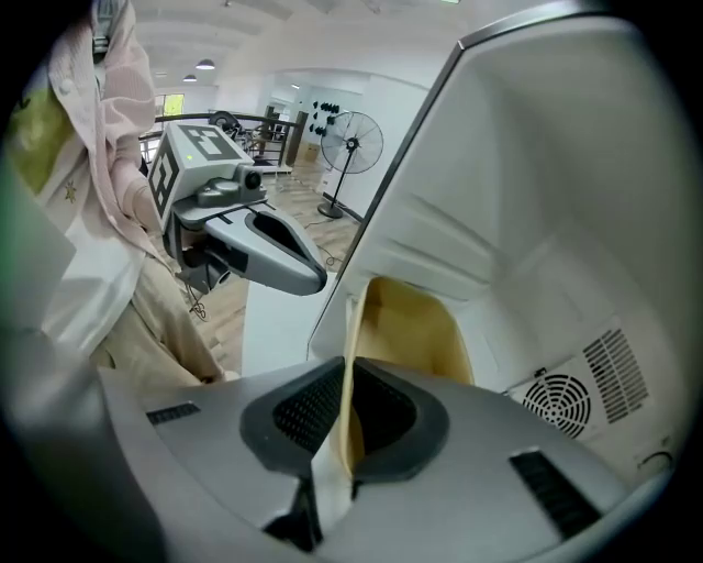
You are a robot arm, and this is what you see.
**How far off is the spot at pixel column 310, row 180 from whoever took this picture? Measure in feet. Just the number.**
9.8

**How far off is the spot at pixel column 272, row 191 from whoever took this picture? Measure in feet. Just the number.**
7.3

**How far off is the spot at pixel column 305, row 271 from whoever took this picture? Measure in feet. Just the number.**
0.4

